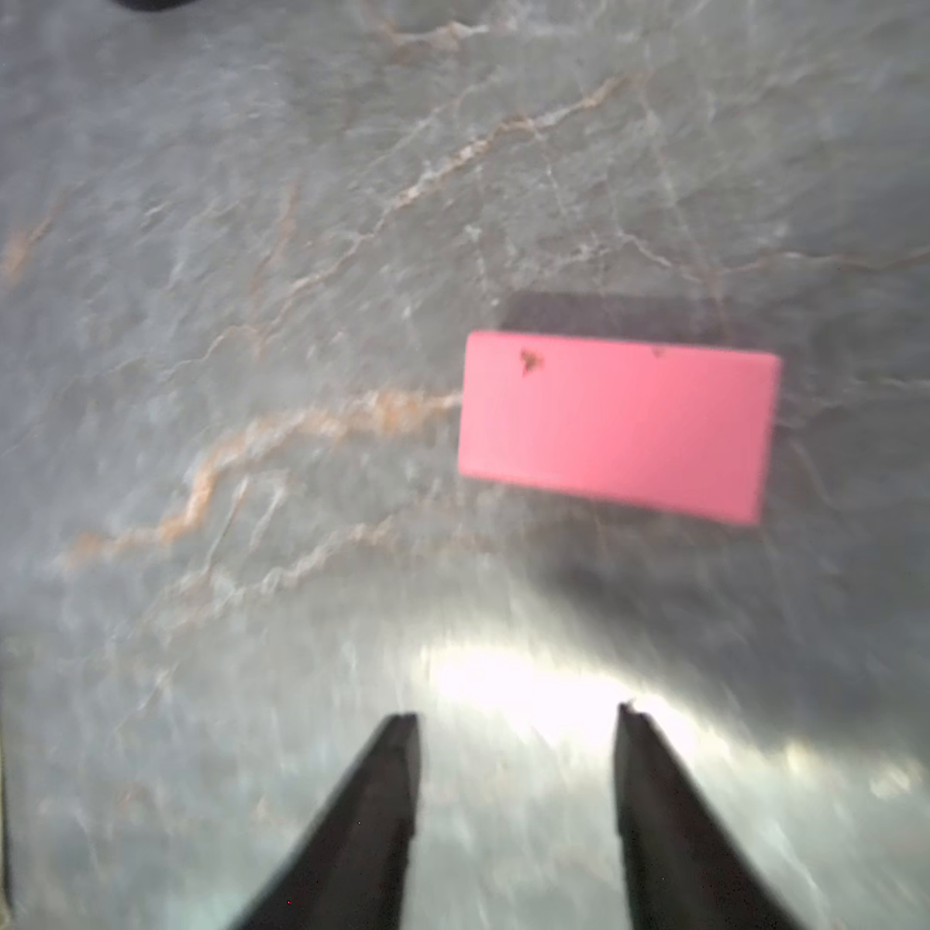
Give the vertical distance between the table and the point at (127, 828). 0.000 m
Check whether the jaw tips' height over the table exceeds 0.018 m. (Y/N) Y
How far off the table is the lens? 0.117 m
